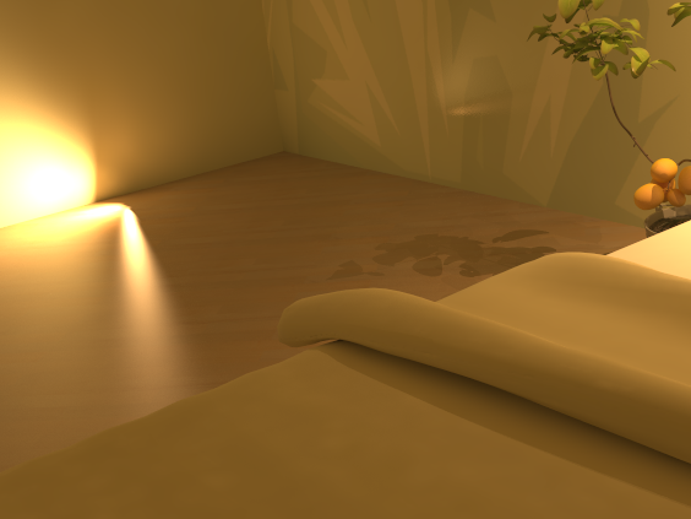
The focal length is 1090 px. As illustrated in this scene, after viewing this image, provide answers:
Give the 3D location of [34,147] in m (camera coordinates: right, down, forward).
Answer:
(-1.18, -0.42, 4.14)

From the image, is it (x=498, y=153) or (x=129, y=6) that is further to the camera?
(x=129, y=6)

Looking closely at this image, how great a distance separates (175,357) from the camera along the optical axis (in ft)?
8.86

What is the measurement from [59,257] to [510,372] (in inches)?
104

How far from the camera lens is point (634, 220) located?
3193 mm

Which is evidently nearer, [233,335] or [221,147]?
[233,335]

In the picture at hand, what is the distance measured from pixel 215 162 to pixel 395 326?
3.25m

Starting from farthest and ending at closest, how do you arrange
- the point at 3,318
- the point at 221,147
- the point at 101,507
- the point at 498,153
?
the point at 221,147 > the point at 498,153 > the point at 3,318 > the point at 101,507

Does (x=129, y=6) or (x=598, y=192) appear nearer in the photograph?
(x=598, y=192)

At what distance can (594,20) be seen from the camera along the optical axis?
2.45m

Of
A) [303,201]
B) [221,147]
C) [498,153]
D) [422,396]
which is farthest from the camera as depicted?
[221,147]

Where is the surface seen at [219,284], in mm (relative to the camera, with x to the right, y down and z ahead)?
(-365, 70, 3185)

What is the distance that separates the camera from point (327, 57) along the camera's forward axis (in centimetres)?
428

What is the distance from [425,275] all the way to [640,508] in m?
1.97

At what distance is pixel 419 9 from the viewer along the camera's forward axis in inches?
147

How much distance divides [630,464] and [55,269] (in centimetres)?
269

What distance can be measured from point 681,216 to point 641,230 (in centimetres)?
66

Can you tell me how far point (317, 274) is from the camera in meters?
3.16

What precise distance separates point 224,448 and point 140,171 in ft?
10.6

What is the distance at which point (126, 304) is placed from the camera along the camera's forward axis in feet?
10.2

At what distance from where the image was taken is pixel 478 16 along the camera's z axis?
349 cm

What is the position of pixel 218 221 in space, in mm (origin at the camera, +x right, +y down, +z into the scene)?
(-445, -134, 3826)

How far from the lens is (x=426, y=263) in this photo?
10.3ft
